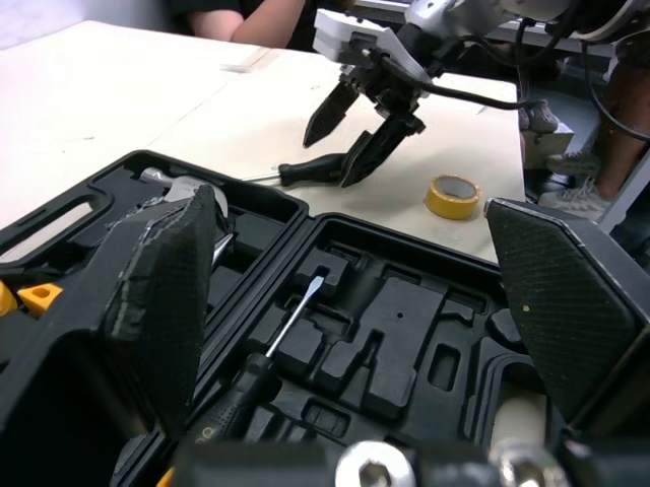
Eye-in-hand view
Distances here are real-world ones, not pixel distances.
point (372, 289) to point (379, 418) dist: 3.7 inches
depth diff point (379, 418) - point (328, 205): -5.9 inches
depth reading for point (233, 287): 9.9 inches
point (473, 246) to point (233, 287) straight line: 8.0 inches
